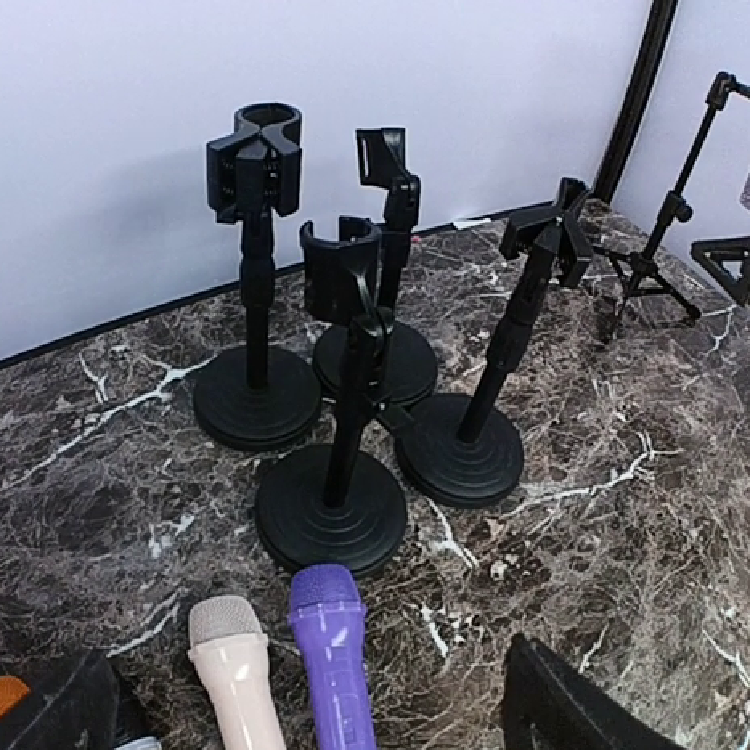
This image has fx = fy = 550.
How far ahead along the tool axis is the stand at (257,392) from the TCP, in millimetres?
350

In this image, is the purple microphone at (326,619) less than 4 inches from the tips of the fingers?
no

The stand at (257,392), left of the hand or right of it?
left

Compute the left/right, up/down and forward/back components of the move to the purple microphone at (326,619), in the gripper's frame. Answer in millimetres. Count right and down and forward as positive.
(14, 160, 161)

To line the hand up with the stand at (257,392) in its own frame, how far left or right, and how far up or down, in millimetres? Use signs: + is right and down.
(-37, 101)

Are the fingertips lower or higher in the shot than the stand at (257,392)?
lower

